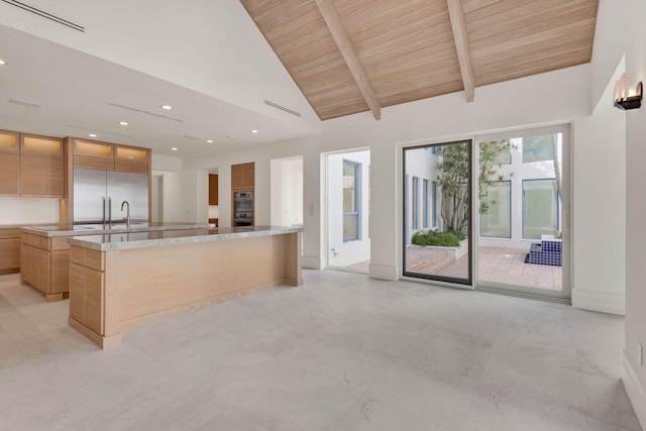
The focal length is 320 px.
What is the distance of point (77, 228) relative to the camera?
4578mm

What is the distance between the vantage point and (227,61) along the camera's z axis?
412 cm

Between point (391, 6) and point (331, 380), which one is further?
point (391, 6)

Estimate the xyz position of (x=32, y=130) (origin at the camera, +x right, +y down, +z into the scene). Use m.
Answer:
(-5.00, -1.46, 5.59)

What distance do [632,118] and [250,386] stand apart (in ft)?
9.77

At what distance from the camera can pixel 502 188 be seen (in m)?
4.50

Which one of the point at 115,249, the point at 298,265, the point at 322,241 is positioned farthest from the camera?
the point at 322,241

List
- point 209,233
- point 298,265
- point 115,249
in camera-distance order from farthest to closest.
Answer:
point 298,265, point 209,233, point 115,249

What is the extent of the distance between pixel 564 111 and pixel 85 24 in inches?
200

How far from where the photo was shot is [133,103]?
13.6ft

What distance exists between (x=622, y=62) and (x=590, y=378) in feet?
7.91

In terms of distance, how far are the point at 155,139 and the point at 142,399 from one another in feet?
18.1

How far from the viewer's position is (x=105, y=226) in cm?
560

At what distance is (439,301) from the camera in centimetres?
407

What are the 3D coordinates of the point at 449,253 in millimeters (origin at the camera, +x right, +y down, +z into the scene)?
(1942, 588, 4973)

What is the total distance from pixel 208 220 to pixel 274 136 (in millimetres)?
3584

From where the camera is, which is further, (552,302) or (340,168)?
(340,168)

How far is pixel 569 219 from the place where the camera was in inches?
156

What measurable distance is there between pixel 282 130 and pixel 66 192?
169 inches

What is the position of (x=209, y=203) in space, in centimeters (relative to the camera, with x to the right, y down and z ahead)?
(-318, -34, 908)

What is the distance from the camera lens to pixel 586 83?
3.76 meters

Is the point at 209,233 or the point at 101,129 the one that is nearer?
the point at 209,233

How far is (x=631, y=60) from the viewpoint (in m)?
2.10
